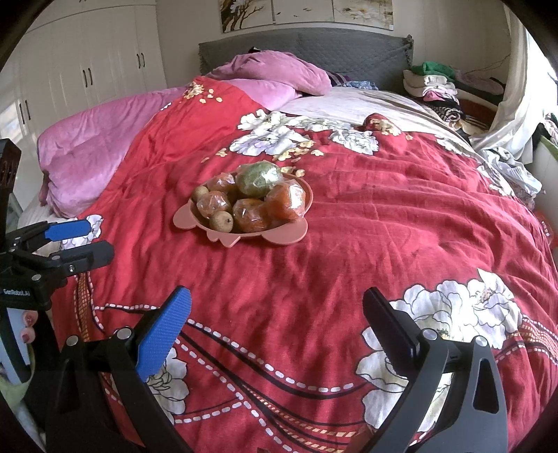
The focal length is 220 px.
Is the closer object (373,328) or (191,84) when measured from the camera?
(373,328)

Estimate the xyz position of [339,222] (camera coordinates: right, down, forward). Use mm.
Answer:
(65, -8, 216)

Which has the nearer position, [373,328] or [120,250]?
[373,328]

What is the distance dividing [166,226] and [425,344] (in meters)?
0.27

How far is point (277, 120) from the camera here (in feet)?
1.70

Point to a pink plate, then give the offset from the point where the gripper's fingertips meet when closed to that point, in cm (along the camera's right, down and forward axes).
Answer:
[279, 239], offset (0.2, -2.8, 6.8)

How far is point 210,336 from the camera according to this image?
0.15 meters

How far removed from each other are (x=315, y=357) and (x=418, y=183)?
27.6cm

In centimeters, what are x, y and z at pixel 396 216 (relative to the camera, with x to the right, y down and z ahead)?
(13.6, -1.6, 21.7)

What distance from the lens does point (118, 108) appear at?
0.37m

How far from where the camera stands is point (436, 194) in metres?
0.21

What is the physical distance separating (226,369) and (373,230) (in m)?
0.18

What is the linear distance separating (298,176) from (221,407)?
28.8cm

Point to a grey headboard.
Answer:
(303,45)

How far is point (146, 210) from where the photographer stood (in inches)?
10.89

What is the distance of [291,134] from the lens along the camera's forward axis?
41.3cm

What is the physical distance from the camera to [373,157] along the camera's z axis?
0.31m

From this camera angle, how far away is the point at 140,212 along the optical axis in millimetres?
268

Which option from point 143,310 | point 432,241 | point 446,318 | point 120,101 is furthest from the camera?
point 120,101
